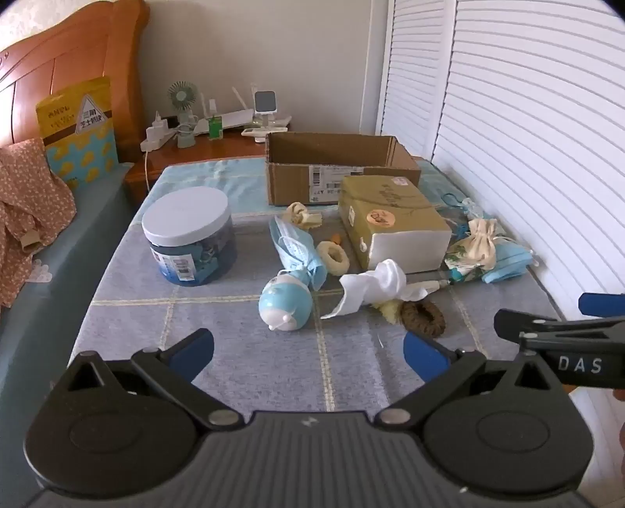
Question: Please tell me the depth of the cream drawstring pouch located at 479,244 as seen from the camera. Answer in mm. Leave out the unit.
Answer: 297

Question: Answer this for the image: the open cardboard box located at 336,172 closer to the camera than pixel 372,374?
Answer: No

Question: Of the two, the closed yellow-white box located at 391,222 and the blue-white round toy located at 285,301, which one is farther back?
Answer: closed yellow-white box

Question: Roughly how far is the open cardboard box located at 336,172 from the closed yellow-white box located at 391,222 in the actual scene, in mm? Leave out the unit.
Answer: 133

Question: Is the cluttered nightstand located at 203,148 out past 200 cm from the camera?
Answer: No

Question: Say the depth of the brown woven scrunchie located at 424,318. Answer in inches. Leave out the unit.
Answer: 10.5

